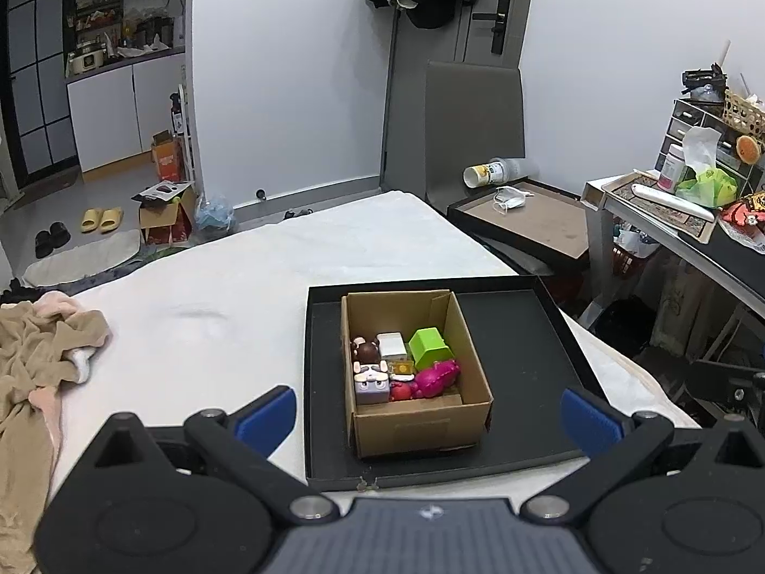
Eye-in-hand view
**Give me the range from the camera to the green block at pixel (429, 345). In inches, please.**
21

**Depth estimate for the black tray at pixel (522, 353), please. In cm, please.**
62

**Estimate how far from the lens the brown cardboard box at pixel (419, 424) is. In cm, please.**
41

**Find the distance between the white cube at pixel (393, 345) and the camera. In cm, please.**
57

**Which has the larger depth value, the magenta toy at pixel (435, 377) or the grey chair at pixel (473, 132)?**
grey chair

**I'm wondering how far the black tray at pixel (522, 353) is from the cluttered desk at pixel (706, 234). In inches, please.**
15

